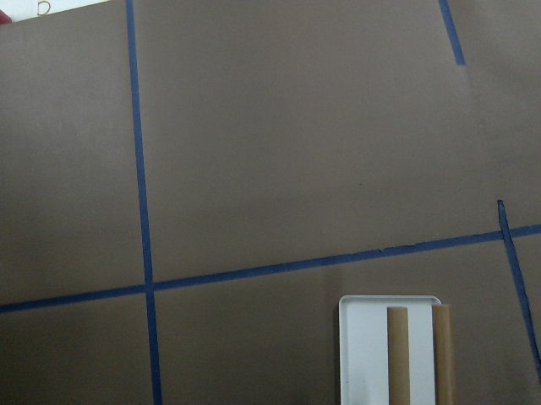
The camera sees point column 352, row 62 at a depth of 0.483 meters.
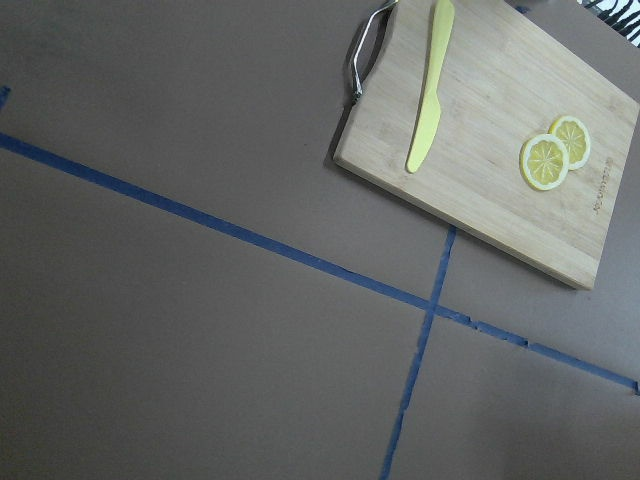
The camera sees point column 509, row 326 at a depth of 0.494 meters.
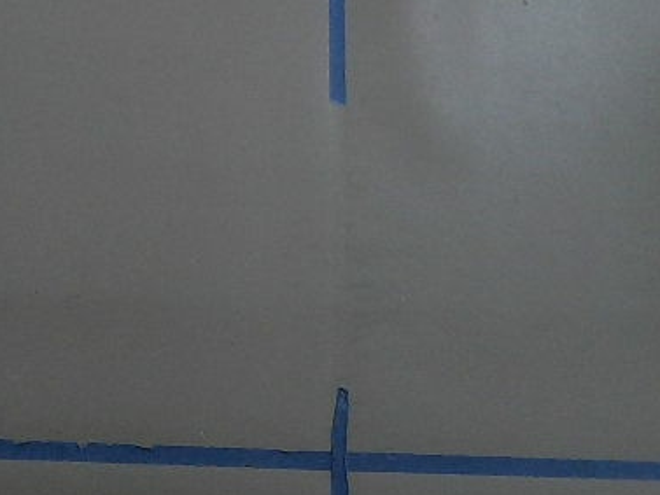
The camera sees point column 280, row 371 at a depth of 0.436 meters.
